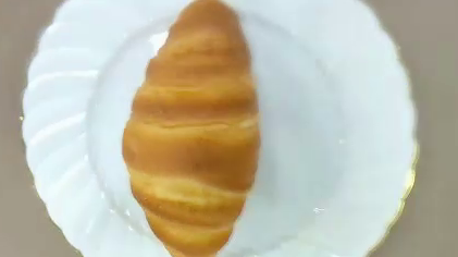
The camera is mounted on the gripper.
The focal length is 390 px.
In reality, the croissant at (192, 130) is 6.2 cm wide.
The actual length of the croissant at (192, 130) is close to 12.1 cm.
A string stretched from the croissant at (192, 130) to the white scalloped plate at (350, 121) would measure 8.8 cm.
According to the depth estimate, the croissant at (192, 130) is 16.9 cm from the camera.
